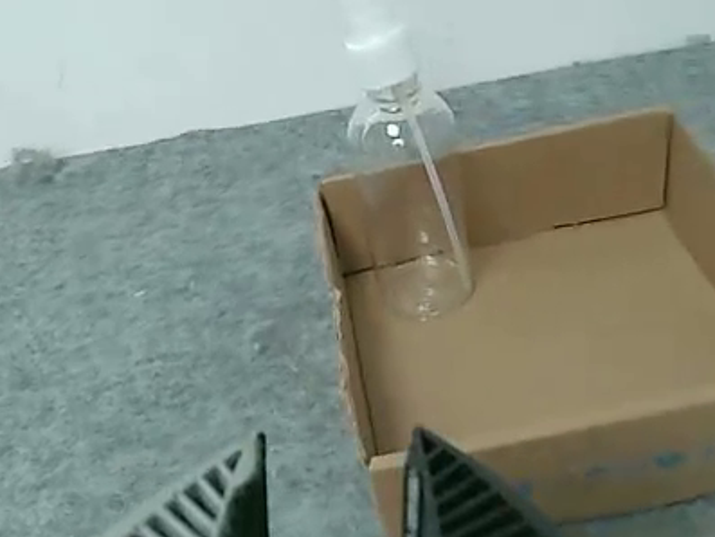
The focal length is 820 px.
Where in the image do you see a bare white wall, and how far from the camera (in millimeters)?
(49, 6), 570 millimeters

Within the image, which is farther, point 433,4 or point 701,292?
point 433,4

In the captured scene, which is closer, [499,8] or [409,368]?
[409,368]

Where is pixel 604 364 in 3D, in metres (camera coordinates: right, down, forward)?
(0.118, 0.046, 0.394)

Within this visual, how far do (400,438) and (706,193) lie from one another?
189 millimetres

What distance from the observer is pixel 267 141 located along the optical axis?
56.5 cm

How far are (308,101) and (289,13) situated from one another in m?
0.066

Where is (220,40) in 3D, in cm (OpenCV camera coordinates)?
(-9.8, -16.3, 59.4)

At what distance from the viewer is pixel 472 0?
0.570 m

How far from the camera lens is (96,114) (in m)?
0.629

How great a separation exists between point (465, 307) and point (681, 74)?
0.837ft

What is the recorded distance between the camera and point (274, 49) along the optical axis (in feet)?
1.969

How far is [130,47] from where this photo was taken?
23.41 inches

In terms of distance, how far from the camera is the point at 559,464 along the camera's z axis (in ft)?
0.983

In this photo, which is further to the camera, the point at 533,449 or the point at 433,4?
the point at 433,4

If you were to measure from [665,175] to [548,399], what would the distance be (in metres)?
0.146

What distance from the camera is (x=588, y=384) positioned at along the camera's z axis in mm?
387

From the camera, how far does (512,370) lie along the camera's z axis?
1.312ft
